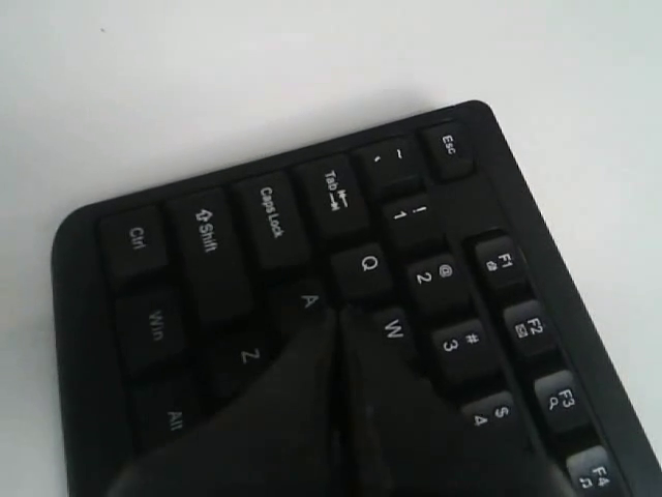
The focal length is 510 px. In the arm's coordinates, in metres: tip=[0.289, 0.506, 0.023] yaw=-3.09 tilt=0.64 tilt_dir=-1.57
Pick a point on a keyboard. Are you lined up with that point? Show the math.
Keyboard: pixel (408, 220)
Going straight down, the gripper lands at: (328, 373)
Offset right in the image ≈ 0.021 m
Offset up in the image ≈ 0.043 m
Image right, in the arm's axes = (cos(yaw), sin(yaw)) = (cos(-3.09), sin(-3.09)) = (-0.999, -0.052)
Image up, in the arm's axes = (-sin(yaw), cos(yaw)) = (0.052, -0.999)
Move = offset right * image right + offset up * image up = 0.021 * (-0.999, -0.052) + 0.043 * (0.052, -0.999) = (-0.019, -0.044) m
Goal = tip + move = (0.289, 0.506) + (-0.019, -0.044) = (0.270, 0.462) m
Distance to move = sqrt((-0.019)^2 + (-0.044)^2) = 0.048 m
Lined up (within 0.02 m)? 0.048 >= 0.02, so no
